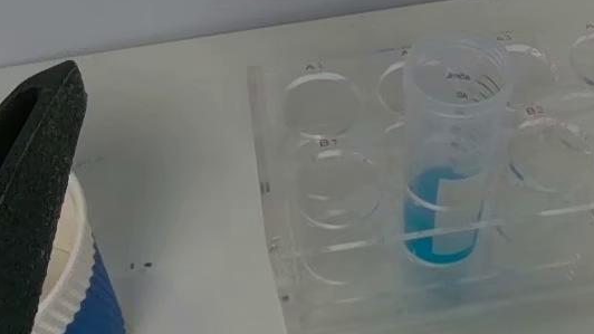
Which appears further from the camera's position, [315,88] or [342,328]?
[342,328]

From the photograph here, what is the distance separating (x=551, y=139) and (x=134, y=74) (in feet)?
0.753

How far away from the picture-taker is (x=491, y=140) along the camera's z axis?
214 mm

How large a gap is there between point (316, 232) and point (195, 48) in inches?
7.15

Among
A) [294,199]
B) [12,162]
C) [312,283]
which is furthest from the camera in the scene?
[312,283]

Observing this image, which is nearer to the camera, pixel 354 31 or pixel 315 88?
pixel 315 88

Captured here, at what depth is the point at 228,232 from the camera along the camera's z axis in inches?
13.17

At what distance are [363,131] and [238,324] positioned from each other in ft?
0.330

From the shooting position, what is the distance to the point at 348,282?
0.951 feet

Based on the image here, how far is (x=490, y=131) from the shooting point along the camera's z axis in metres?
0.209

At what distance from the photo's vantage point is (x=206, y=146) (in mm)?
365

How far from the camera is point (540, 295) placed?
299mm

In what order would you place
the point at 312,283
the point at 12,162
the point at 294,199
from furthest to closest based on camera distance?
the point at 312,283
the point at 294,199
the point at 12,162

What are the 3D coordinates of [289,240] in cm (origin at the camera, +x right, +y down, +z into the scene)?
(-0.2, 2.5, 24.9)

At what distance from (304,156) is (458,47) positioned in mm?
79

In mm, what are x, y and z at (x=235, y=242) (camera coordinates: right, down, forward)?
(-28, 34, 332)

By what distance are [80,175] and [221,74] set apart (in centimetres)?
8.9

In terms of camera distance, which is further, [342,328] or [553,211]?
[342,328]

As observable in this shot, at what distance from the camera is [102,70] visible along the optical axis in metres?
0.398

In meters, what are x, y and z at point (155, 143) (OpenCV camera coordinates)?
(-0.072, -0.013, 0.370)

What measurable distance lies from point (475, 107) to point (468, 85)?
0.018 meters

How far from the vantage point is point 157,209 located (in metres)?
0.346

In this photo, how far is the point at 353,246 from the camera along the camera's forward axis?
25.0cm
